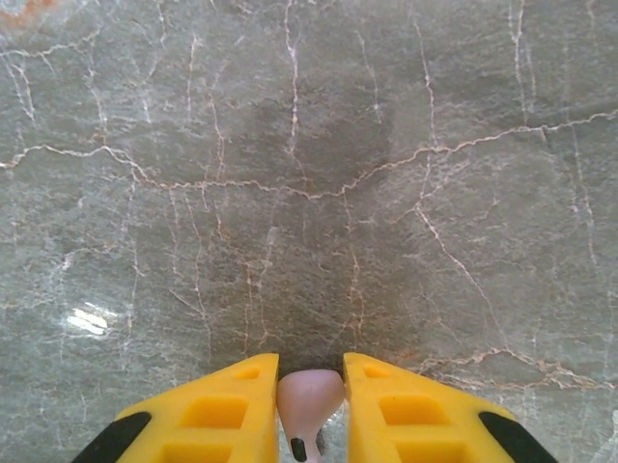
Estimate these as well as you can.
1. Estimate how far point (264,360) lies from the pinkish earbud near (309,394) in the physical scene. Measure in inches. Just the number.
0.5
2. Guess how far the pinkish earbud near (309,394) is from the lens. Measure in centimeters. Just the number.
8.5
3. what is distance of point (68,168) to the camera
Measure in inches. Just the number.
3.3
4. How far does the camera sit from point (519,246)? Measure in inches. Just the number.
3.4
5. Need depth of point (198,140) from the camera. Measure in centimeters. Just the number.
8.1
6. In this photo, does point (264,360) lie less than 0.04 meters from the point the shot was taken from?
no
